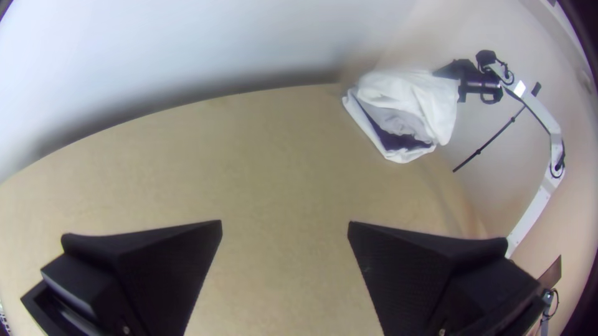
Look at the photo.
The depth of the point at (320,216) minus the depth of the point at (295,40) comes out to -26 cm.
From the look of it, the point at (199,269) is 8 cm from the camera.
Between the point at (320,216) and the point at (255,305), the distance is 16 cm.
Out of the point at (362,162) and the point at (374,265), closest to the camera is the point at (374,265).
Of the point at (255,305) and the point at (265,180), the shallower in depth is the point at (255,305).
